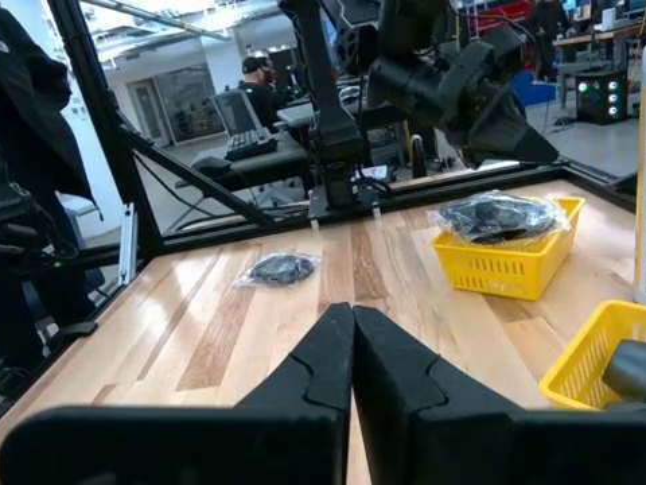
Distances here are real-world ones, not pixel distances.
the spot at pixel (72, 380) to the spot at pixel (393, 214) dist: 523 millimeters
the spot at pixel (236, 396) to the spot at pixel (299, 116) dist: 952 millimeters
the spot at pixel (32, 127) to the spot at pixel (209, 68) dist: 4050 millimeters
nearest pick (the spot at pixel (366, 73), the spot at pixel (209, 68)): the spot at pixel (366, 73)
